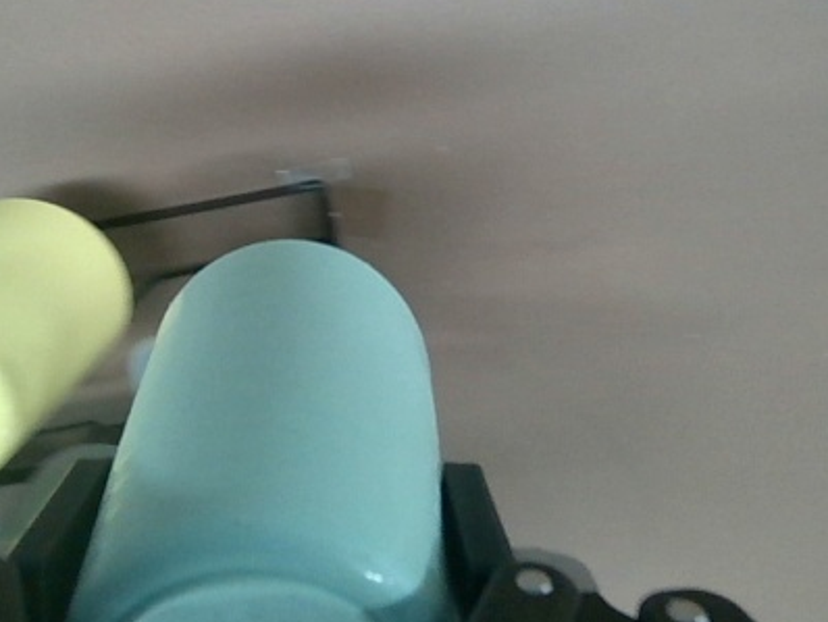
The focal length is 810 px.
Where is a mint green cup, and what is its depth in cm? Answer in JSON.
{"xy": [263, 562], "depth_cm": 11.0}
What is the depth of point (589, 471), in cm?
40.7
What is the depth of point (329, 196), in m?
0.371
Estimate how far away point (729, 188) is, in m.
0.361
